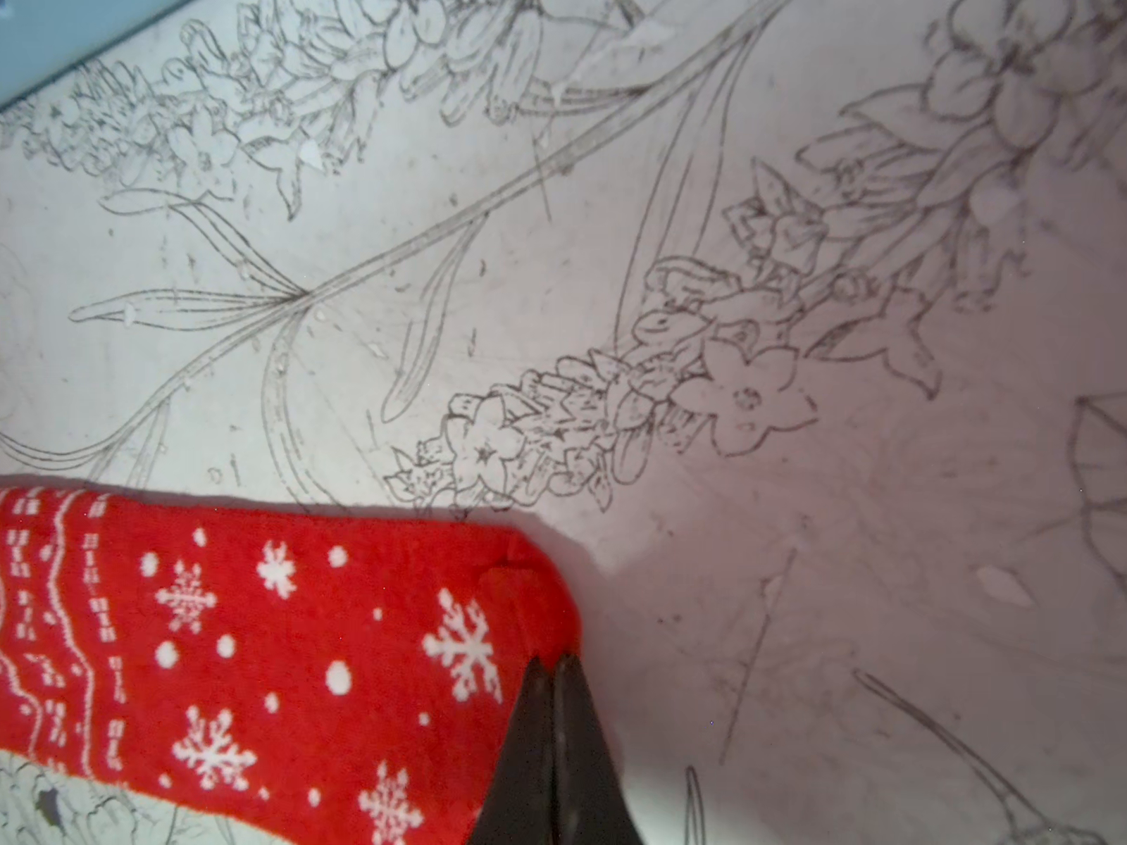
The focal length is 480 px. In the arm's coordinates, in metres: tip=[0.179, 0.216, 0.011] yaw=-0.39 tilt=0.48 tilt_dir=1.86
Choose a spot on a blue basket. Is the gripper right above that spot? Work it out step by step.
Blue basket: at (29, 30)
Going straight down, the gripper lands at: (562, 668)
Offset right in the image ≈ -0.119 m
Offset up in the image ≈ 0.128 m
Image right, in the arm's axes = (cos(yaw), sin(yaw)) = (cos(-0.39), sin(-0.39)) = (0.925, -0.380)
Image up, in the arm's axes = (-sin(yaw), cos(yaw)) = (0.380, 0.925)
Move = offset right × image right + offset up × image up = -0.119 × (0.925, -0.380) + 0.128 × (0.380, 0.925) = (-0.061, 0.164) m
New position = tip + move = (0.179, 0.216) + (-0.061, 0.164) = (0.118, 0.380) m
Distance to move = √((-0.061)² + 0.164²) = 0.175 m
Lined up (within 0.02 m)? 0.175 ≥ 0.02, so no
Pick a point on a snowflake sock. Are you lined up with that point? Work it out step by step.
Snowflake sock: at (274, 670)
Going straight down, the gripper lands at: (562, 668)
Offset right in the image ≈ -0.072 m
Offset up in the image ≈ -0.011 m
Image right, in the arm's axes = (cos(yaw), sin(yaw)) = (cos(-0.39), sin(-0.39)) = (0.925, -0.380)
Image up, in the arm's axes = (-sin(yaw), cos(yaw)) = (0.380, 0.925)
Move = offset right × image right + offset up × image up = -0.072 × (0.925, -0.380) + (-0.011) × (0.380, 0.925) = (-0.071, 0.017) m
New position = tip + move = (0.179, 0.216) + (-0.071, 0.017) = (0.108, 0.233) m
Distance to move = √((-0.071)² + 0.017²) = 0.073 m
Lined up (within 0.02 m)? 0.073 ≥ 0.02, so no
